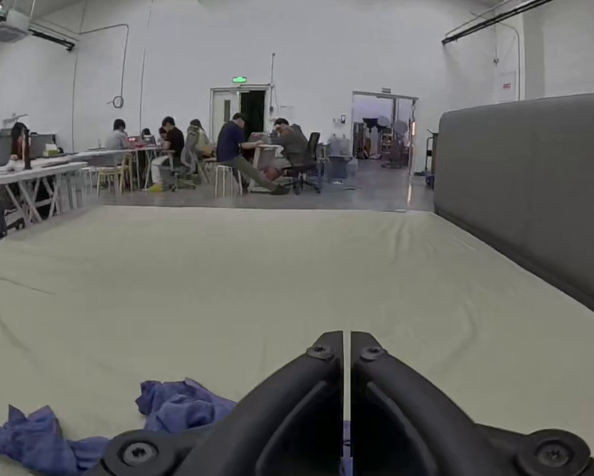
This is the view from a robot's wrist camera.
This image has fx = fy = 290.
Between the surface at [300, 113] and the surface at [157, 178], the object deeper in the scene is the surface at [300, 113].
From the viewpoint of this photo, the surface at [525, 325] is 0.4 m away.
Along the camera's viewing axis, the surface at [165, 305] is 0.6 m out.
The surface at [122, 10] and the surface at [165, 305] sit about 9.1 m from each other.
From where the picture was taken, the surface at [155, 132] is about 6.7 m away.
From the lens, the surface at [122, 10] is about 5.5 m away.
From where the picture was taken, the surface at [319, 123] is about 6.7 m away.
